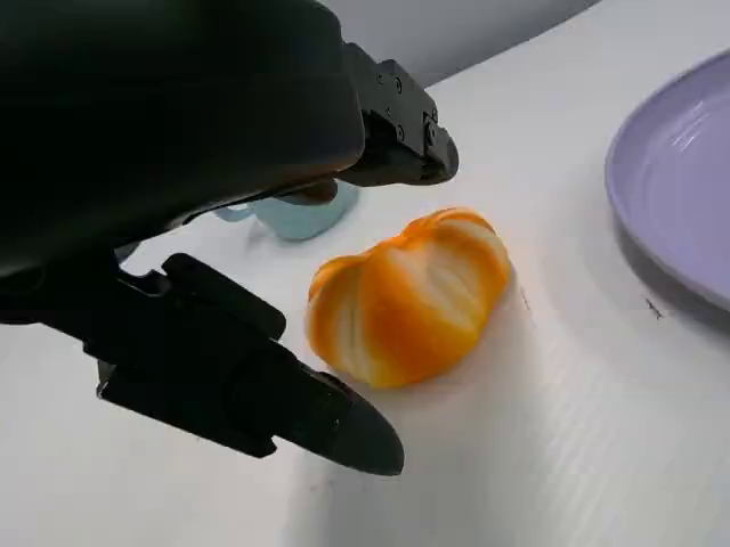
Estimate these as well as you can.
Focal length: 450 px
Q: Which one is farther, camera-wise: point (131, 316) or point (667, 140)?
A: Point (667, 140).
Q: Tell me the distance from the camera to point (124, 427).
A: Approx. 0.278 meters.
Q: Do you think point (288, 335) or point (229, 135) is closer to the camera?
A: Point (229, 135).
Q: Length of the straight line joining point (131, 316) and point (594, 156)?
A: Approx. 0.253 meters.
Q: What's the camera depth reading for point (113, 350)?
A: Approx. 0.074 meters.
Q: Depth of point (594, 156) from the viewer?
A: Approx. 0.251 meters.
